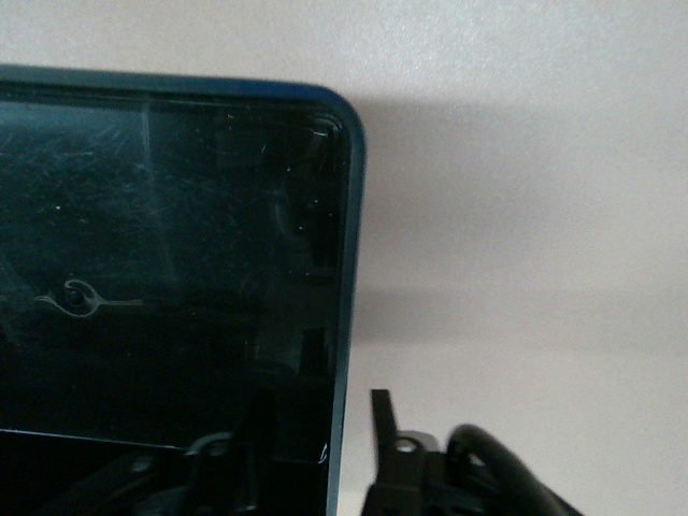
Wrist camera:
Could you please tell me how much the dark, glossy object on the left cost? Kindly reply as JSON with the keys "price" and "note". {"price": null, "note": "The price can't be told from the photo."}
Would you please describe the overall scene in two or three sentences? A dark, glossy object with a rounded corner and a scuffed surface fills much of the left side, resting against a plain pale surface. Soft shadows fall on the pale surface to its right. Black mechanical parts, probably belonging to the gripper, come into view along the bottom edge.
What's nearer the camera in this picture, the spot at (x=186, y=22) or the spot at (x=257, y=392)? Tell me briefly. Closer: the spot at (x=186, y=22)
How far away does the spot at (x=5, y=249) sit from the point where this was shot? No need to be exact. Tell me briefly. The depth is 22 centimeters.
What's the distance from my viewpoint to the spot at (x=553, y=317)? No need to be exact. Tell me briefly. The spot at (x=553, y=317) sits about 23 centimeters away.
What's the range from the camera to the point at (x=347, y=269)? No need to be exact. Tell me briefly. Somewhere near 17 centimeters.
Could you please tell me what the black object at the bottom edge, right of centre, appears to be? Probably part of the gripper
